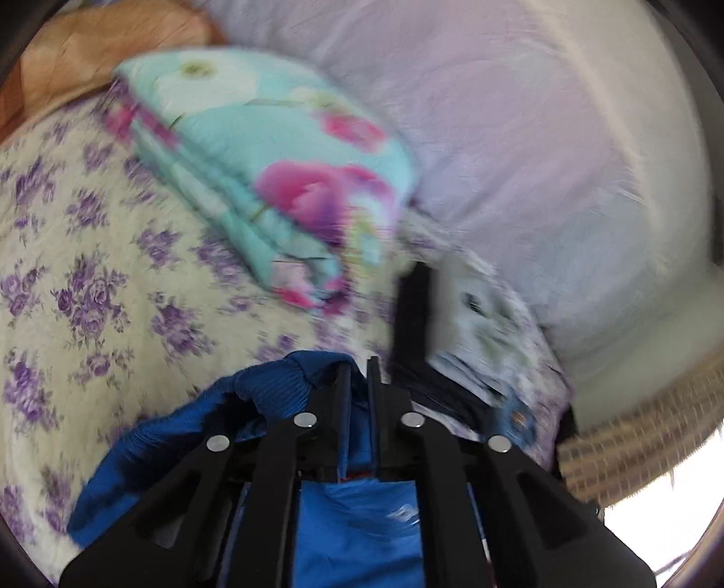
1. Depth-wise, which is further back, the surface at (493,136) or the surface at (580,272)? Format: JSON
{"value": "surface at (580,272)"}
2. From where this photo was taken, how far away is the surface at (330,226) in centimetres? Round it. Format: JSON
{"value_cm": 25}
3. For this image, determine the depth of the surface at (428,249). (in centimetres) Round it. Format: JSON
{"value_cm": 58}
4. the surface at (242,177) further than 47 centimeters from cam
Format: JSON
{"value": false}
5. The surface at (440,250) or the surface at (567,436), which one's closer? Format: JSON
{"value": "surface at (440,250)"}
